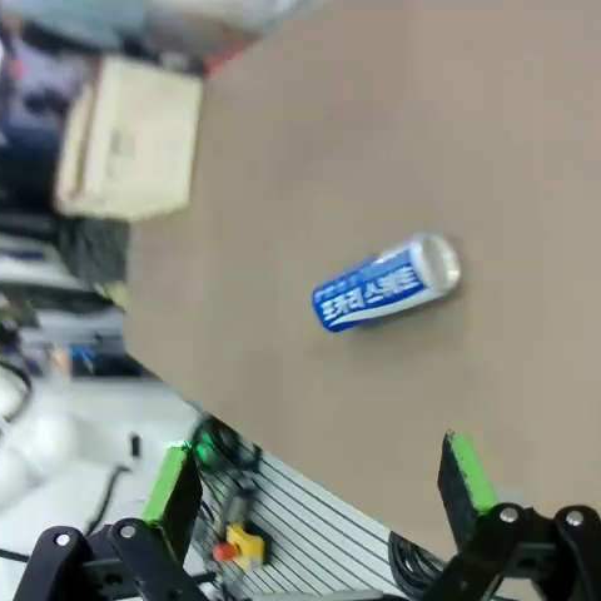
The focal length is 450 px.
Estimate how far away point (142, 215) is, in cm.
101.7
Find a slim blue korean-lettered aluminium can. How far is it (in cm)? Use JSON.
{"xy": [418, 272], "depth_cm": 32.2}
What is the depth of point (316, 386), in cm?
49.0
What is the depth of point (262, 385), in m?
0.575
